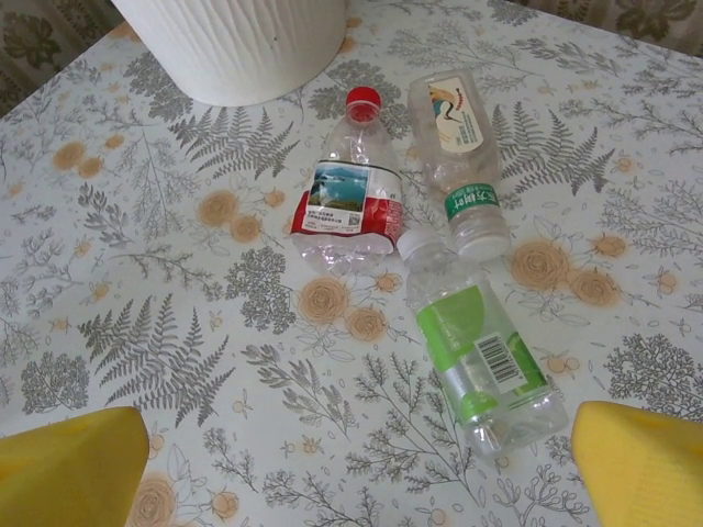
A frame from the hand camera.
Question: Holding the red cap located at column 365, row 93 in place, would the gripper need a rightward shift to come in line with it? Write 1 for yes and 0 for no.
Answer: 1

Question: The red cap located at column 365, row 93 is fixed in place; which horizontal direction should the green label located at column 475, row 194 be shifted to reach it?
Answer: left

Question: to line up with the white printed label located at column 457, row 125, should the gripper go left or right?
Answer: right

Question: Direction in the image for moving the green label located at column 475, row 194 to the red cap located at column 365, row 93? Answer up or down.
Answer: up

